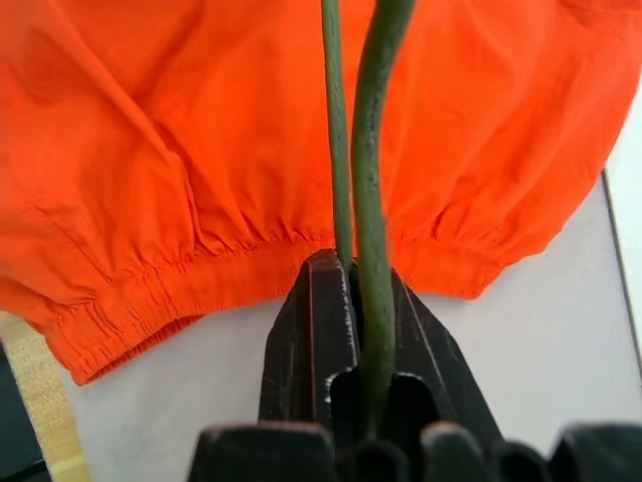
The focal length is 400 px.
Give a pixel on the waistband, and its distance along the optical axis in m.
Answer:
(201,285), 0.159 m

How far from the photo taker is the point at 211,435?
0.153ft

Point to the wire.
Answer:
(369,182)

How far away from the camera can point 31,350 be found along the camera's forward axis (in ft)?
0.539

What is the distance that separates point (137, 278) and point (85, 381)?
5.1cm

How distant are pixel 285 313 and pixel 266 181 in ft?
0.331

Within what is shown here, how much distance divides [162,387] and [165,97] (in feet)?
0.419

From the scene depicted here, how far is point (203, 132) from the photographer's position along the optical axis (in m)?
0.157

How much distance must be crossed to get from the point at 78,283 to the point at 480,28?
0.652 ft

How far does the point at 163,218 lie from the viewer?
0.482 feet

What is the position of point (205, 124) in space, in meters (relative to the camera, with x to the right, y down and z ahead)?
(-0.044, -0.046, 0.157)

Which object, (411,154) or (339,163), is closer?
(339,163)

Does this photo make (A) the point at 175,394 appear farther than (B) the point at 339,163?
Yes

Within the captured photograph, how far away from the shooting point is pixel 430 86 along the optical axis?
0.165 meters

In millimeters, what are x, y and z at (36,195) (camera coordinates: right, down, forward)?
(-100, -16, 140)

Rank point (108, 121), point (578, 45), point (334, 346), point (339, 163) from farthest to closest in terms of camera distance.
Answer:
point (578, 45) > point (108, 121) > point (339, 163) > point (334, 346)

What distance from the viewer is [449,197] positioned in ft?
0.565

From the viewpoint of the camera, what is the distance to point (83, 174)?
137 mm

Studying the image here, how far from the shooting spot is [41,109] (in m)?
0.146
